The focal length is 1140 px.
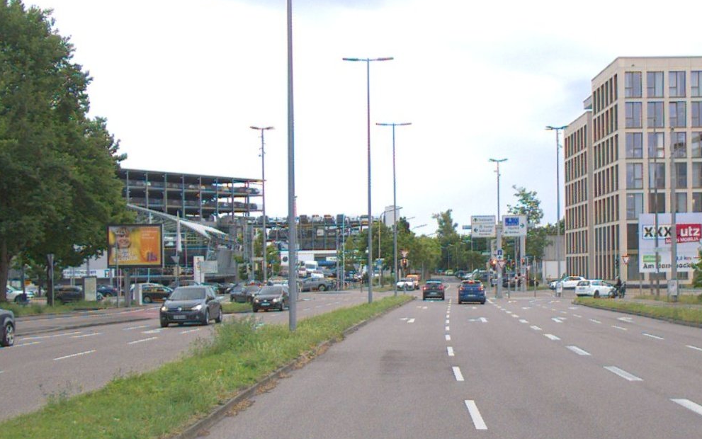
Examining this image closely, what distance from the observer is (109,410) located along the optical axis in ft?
37.5

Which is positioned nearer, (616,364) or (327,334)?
(616,364)

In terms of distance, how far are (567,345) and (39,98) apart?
52.8 m

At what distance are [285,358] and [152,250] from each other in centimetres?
5908

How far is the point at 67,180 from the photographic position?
6911cm

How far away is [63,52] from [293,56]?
51624 millimetres

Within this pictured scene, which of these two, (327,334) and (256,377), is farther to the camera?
(327,334)

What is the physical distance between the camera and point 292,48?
29.1 m

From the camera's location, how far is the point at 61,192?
6823 cm

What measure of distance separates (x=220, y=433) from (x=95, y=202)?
6778 cm

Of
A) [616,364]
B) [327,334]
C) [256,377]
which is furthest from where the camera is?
[327,334]

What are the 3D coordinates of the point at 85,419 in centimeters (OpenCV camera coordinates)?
(-246, 177, 1070)

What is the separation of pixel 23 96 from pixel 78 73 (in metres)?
13.0

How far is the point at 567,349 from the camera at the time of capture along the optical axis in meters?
25.1

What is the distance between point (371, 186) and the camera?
58804 millimetres

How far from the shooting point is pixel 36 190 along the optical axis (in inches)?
2502

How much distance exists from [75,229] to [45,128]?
483 inches

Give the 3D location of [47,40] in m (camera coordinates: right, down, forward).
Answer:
(-18.84, -10.62, 73.55)

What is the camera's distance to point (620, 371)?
19.3 m

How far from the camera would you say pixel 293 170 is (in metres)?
28.9

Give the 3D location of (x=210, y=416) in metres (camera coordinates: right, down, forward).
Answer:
(-1.48, 1.99, 12.12)

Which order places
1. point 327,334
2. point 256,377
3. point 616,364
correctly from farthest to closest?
point 327,334 > point 616,364 > point 256,377
